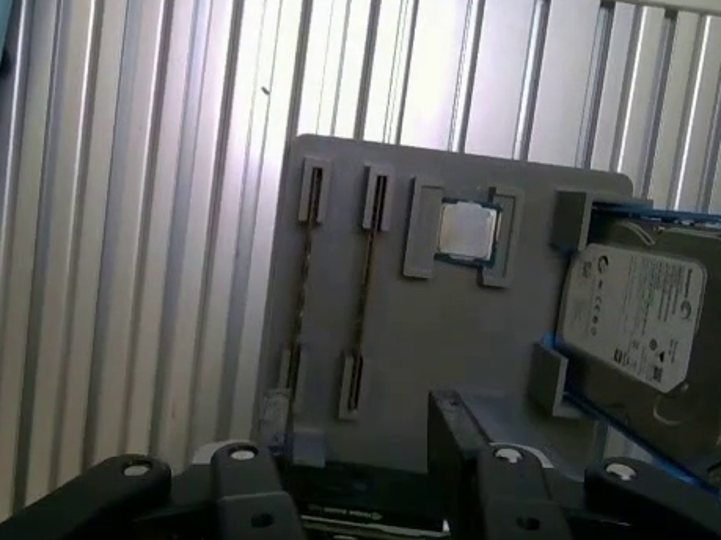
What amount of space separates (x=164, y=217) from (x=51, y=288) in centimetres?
8.0

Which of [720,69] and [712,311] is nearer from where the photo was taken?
[712,311]

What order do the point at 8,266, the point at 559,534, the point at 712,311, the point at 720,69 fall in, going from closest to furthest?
1. the point at 559,534
2. the point at 712,311
3. the point at 8,266
4. the point at 720,69

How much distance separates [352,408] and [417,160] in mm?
148

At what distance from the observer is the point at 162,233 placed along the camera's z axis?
0.36 meters

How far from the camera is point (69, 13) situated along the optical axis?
1.116 ft

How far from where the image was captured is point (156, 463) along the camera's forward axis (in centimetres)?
10.6

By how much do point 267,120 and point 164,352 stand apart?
0.503 ft

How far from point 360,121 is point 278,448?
271 mm

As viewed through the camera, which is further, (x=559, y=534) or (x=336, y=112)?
(x=336, y=112)

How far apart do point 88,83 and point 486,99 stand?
0.771 ft

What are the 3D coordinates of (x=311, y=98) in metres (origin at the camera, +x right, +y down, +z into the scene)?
(-0.029, -0.102, 0.360)

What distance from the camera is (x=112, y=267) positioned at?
36.2 cm

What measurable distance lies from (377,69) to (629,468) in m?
0.29

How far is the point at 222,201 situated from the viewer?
0.36 metres

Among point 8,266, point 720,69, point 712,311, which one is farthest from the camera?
point 720,69

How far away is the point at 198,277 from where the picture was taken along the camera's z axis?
14.48 inches

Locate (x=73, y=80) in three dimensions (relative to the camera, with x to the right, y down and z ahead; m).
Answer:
(-0.167, -0.110, 0.344)

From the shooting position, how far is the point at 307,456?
14.08 inches

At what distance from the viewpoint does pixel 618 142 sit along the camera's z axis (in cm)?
38.4

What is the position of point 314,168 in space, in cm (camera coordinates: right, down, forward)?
(-2.6, -5.6, 34.1)

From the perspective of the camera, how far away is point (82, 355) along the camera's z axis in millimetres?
367
